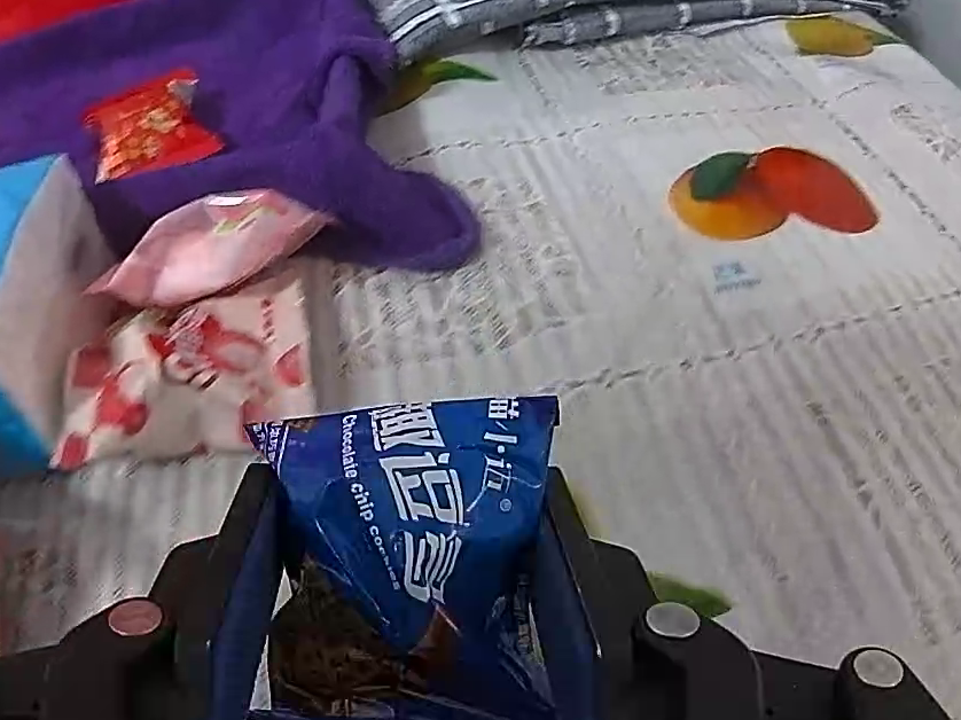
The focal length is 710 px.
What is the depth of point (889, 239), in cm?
20.4
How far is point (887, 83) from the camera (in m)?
0.27
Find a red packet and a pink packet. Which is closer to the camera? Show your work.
Red packet: pixel (145, 127), depth: about 27.5 cm
Pink packet: pixel (215, 242), depth: about 20.1 cm
Depths: 20.1 < 27.5
Answer: pink packet
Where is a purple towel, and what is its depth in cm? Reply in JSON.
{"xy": [284, 45], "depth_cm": 34.7}
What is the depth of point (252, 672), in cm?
8.3
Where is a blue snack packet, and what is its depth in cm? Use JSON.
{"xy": [405, 640], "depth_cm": 9.6}
